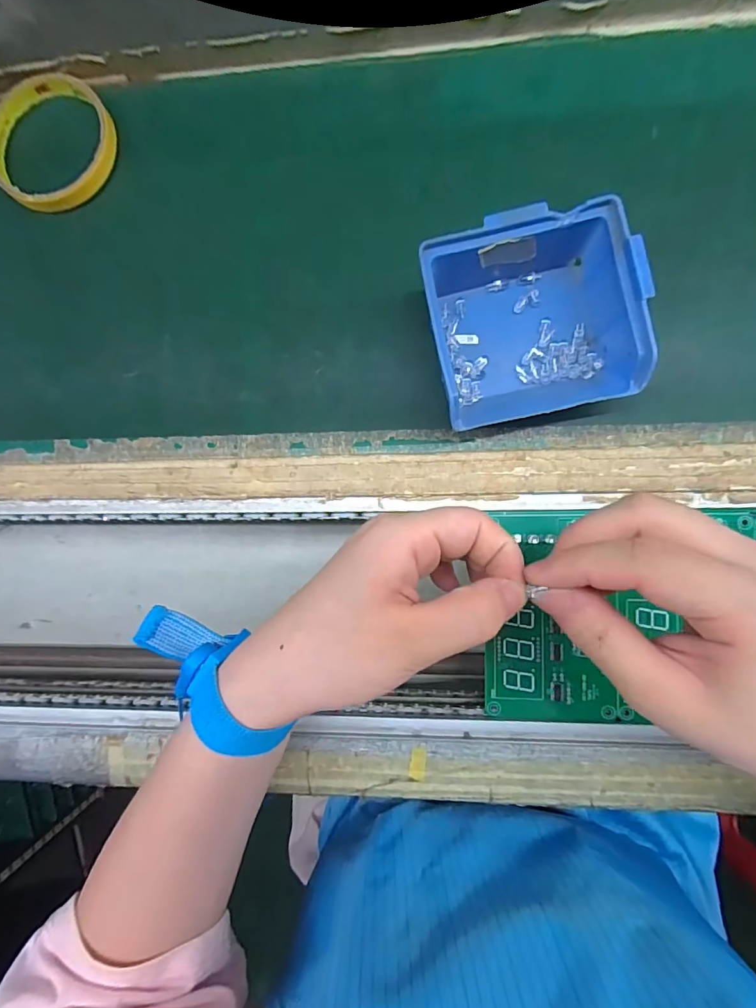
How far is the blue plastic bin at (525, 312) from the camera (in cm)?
25.1
